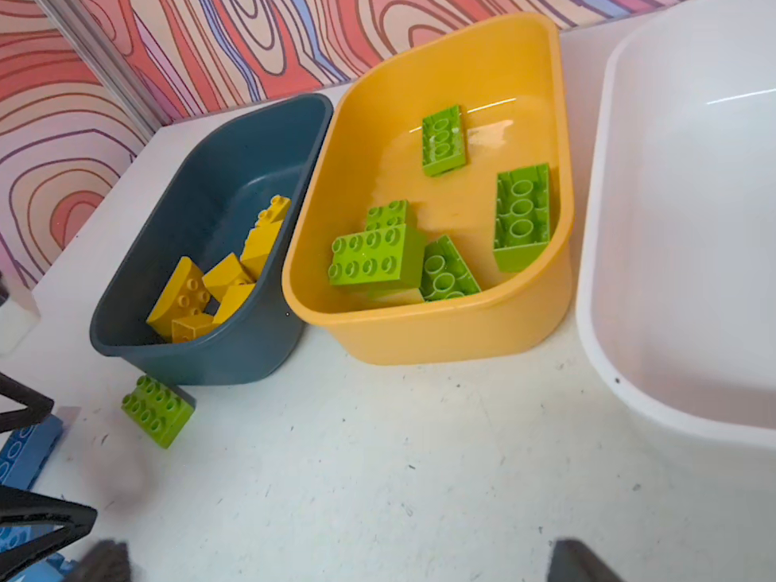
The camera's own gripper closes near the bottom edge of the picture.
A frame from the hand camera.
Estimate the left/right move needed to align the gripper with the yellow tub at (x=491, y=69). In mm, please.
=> right 128 millimeters
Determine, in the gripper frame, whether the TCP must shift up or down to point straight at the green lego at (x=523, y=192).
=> down
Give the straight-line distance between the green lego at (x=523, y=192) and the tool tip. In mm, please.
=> 284 millimeters
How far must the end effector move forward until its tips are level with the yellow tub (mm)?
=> 366 millimeters
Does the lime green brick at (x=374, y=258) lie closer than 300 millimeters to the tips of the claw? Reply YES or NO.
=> YES
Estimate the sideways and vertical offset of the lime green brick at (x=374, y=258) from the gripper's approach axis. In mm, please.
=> right 30 millimeters and down 58 millimeters
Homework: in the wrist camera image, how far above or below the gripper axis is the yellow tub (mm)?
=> up 29 millimeters
